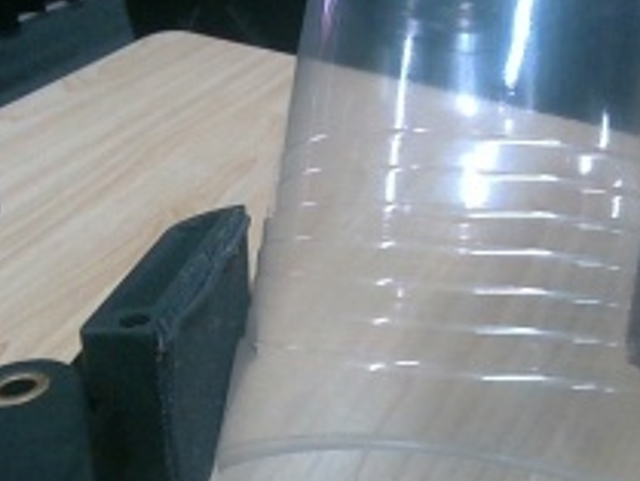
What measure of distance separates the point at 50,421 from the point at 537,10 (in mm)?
63

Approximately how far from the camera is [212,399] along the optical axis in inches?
3.22

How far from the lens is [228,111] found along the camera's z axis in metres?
0.438

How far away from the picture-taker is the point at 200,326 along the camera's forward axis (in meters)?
0.078

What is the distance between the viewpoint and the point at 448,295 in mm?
64

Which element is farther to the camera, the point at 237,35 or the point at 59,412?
the point at 237,35

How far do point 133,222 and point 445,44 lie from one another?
30.4 cm

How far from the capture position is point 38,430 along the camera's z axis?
0.209ft

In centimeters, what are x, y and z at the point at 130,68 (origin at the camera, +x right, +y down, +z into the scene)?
(-13.8, -12.6, 50.2)

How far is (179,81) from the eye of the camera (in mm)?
478

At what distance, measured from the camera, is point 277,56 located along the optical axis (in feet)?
1.641

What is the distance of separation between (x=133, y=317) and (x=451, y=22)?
0.151 feet

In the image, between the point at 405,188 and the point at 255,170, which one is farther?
the point at 255,170

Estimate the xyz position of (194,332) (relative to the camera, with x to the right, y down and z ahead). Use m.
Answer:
(-0.014, 0.010, 0.077)

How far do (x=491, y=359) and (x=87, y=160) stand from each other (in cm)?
37.8

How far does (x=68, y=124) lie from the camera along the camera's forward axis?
1.446 feet
